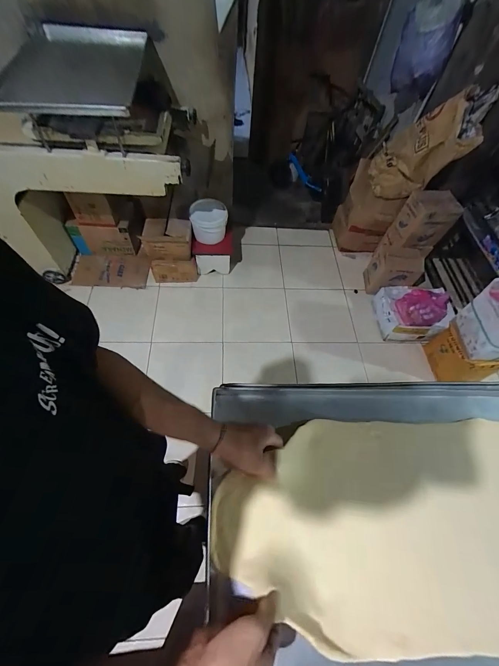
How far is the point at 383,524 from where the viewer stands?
0.454 meters

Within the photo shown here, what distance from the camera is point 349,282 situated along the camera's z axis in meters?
1.903

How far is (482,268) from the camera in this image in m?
1.902

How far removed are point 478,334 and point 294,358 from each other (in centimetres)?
86.3

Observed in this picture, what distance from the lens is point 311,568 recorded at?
43.0 cm

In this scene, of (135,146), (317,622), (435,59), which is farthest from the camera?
(435,59)

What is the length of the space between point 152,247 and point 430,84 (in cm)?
183.5

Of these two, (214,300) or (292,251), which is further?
(292,251)

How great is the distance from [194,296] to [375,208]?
124.5 cm

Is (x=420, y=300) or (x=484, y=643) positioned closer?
(x=484, y=643)

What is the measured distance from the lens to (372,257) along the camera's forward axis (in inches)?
76.89

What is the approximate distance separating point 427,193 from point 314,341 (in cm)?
101.1

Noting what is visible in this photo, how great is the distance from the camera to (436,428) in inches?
21.35

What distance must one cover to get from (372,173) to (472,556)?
1.803 metres

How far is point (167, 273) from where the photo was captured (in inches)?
70.14

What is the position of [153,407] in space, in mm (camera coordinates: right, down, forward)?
(-136, 105, 407)

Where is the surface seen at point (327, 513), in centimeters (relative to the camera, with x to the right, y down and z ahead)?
(12.8, 29.4, 47.0)

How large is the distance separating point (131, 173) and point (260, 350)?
3.531 ft

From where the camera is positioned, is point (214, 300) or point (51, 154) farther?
point (214, 300)

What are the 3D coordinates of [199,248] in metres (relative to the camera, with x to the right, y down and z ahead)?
(-0.311, -0.531, 1.803)

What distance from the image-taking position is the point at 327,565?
431 millimetres

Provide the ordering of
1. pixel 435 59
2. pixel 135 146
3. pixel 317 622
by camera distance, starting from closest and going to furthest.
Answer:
1. pixel 317 622
2. pixel 135 146
3. pixel 435 59

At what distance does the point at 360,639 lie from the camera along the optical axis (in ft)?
1.285
